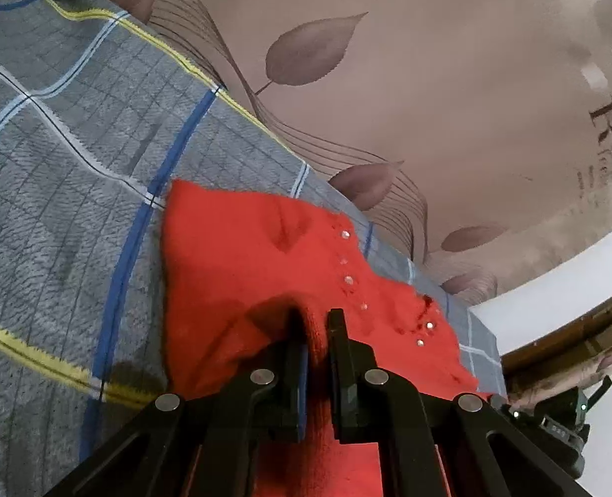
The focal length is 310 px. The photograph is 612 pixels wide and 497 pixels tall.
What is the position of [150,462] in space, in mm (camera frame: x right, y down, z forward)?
(-34, 47, 48)

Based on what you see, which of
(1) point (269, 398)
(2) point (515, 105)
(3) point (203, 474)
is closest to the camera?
(3) point (203, 474)

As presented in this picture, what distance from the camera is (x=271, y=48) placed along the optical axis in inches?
8.13

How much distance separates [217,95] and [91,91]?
0.328ft

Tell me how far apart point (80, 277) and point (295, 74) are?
8.58 inches

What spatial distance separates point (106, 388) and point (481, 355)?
0.599m

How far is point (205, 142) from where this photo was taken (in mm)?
201

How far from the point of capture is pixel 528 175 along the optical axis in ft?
0.867

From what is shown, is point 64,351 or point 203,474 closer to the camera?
point 203,474

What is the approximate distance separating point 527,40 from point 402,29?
0.384 feet

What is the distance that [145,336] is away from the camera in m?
0.125

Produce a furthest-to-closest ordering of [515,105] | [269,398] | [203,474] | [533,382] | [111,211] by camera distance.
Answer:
[533,382] → [515,105] → [111,211] → [269,398] → [203,474]

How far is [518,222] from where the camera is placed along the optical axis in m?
0.326

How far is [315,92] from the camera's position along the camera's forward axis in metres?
0.241

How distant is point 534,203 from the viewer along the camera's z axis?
0.964 ft

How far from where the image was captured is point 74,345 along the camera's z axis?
0.094m

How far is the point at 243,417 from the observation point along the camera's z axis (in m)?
0.065

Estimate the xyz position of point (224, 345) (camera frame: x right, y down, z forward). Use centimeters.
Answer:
(-3.5, 4.1, 12.3)

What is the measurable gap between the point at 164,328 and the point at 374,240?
24.9cm

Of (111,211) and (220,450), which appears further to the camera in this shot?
(111,211)

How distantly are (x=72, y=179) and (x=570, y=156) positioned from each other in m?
0.430

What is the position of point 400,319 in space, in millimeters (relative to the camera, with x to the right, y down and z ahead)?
(94, 72, 294)

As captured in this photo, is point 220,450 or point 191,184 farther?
point 191,184
